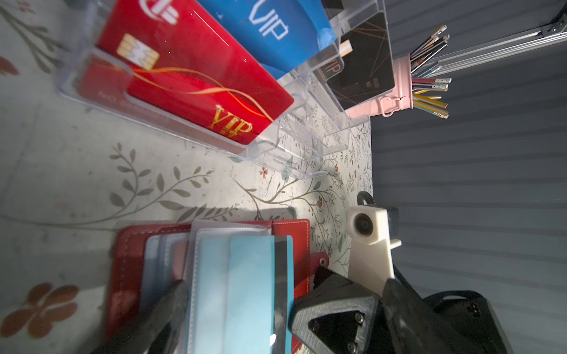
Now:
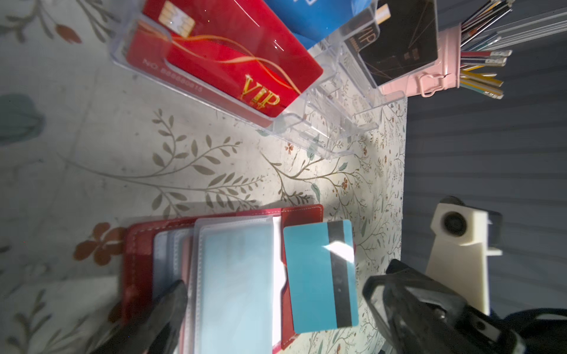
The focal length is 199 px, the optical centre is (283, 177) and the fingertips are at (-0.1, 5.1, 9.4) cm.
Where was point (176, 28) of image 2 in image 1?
[137, 60]
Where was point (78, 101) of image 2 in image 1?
[12, 140]
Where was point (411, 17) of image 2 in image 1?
[370, 51]
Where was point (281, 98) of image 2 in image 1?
[254, 125]
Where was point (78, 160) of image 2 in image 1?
[9, 211]
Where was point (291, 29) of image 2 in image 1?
[259, 60]
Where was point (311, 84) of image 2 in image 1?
[283, 112]
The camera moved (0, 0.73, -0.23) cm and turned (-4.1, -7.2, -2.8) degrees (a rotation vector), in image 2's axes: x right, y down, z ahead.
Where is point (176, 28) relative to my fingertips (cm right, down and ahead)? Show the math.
Same point in image 1: (137, 60)
Lens distortion: small, but non-square pixels can throw off triangulation
Depth by eye ~ 8.1 cm
Right of the camera ~ -4.4 cm
Down from the camera ~ -5.7 cm
Offset = (right, down, depth) - fingertips = (-4.4, -5.7, 8.1) - (-0.1, 5.1, 9.4) = (-4.3, -10.8, -1.3) cm
Is that point where the fingertips would close? no
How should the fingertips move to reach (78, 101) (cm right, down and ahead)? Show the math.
Same point in image 1: (12, 140)
Lens distortion: small, but non-square pixels can throw off triangulation
Depth by eye ~ 7.7 cm
Right of the camera ~ -8.0 cm
Down from the camera ~ -2.8 cm
Offset = (right, down, depth) - fingertips = (-8.0, -2.8, 7.7) - (-0.1, 5.1, 9.4) = (-7.9, -7.9, -1.7) cm
Is that point where the fingertips would close? no
